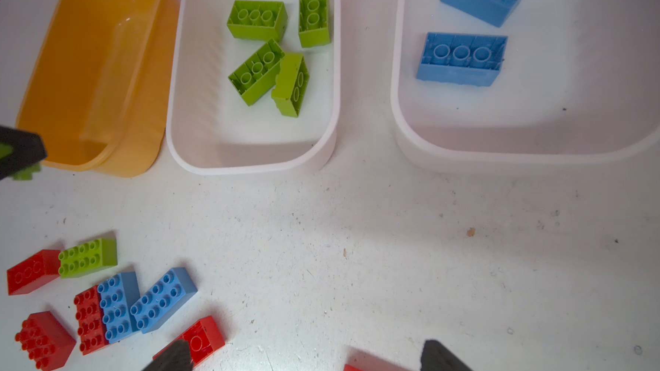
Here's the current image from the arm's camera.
- Suppose a toy car drives from the light blue brick at (169, 294) straight to the photo's left side. Does it have to cross the middle of the photo?
- no
- As the camera sees it, are both 'the gripper isn't right of the red lego at (38, 269)' and 'the red lego at (38, 269) isn't left of the gripper' true?
- no
- Which side of the lime green brick at (293, 79), right or left as the camera sees it, would you poke so that it slides closer to the red lego at (38, 269)?
- right
- Would a block dropped immediately to the image-left of the lime green brick at (293, 79) crowd the space between the lime green brick at (293, 79) and the light blue brick at (169, 294)?
- yes
